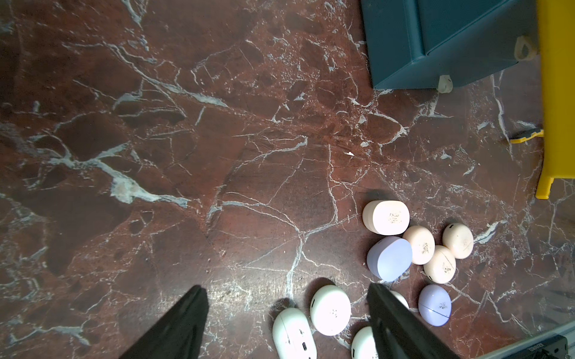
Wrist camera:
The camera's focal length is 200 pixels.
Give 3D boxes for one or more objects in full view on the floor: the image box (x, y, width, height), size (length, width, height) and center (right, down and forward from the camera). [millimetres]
white round object: [362, 200, 47, 35]; [54, 40, 27]; [125, 45, 264] mm

